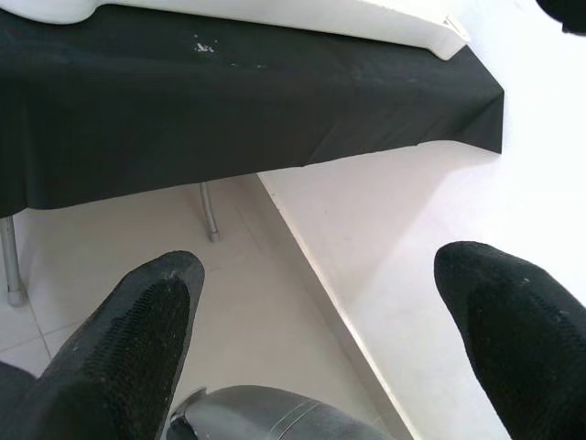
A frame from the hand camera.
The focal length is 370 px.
Tell me which of the point at 57,93 and the point at 361,207 sits nearer to the lens. Answer in a sentence. For the point at 57,93 versus the point at 361,207, closer to the camera is the point at 57,93.
How far is the point at 407,364 from where the picture was taken, in cm? Answer in a sentence. Looking through the camera, the point at 407,364 is about 86.4 centimeters away.
distance camera the point at 446,269
Report lengths in cm. Answer in a sentence. The point at 446,269 appears at a camera distance of 9.5 centimeters.
How far is the point at 352,289 from me, looking through this camera, in cm? Answer in a sentence. The estimated depth of the point at 352,289 from the camera is 91.0 centimeters.
Tell me if the point at 385,377 is beyond 200 centimeters from the camera. (Y/N) N
